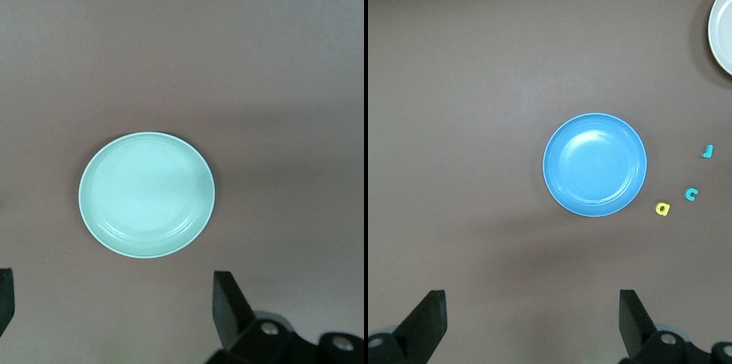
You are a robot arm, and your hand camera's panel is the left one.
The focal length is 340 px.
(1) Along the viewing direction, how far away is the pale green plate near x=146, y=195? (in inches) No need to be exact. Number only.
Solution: 20
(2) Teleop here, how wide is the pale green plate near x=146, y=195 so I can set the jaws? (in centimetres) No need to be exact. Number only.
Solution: 20
